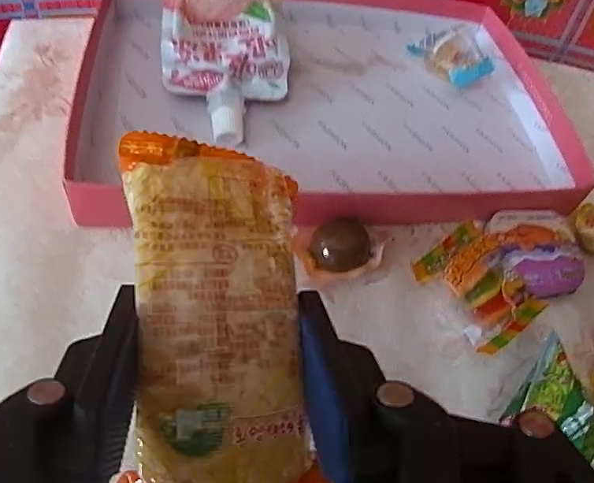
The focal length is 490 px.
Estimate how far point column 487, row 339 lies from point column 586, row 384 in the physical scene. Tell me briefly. From point column 586, row 384 to point column 487, row 339 it is 7.6 centimetres.
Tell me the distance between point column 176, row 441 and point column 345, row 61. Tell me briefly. The distance of point column 176, row 441 from point column 345, row 61 is about 25.7 centimetres.
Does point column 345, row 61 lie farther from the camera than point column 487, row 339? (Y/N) Y
